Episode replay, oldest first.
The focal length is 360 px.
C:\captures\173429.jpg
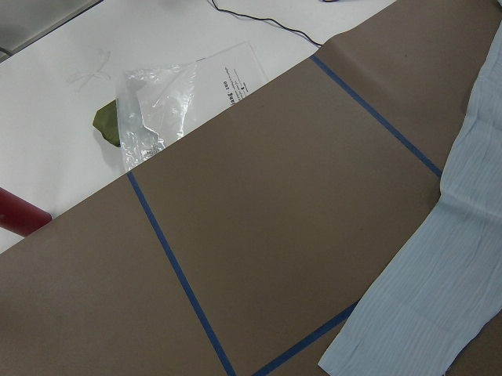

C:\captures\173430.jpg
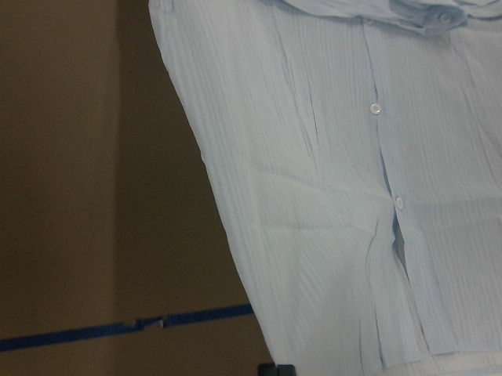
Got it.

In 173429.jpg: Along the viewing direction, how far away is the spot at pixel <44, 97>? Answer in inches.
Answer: 37.1
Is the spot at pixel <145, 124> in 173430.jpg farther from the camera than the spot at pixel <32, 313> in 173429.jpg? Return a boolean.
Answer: False
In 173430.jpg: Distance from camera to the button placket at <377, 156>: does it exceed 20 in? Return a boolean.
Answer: False
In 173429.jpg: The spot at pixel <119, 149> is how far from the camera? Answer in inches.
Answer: 32.1
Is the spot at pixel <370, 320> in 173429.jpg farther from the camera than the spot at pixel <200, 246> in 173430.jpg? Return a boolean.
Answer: True
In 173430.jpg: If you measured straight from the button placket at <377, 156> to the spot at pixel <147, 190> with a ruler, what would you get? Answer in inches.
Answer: 8.8
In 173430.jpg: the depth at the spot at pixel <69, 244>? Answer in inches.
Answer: 12.6
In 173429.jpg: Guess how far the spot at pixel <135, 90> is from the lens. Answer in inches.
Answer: 32.9
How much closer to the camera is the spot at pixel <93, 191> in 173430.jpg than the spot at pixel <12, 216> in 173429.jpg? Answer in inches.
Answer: 12.9
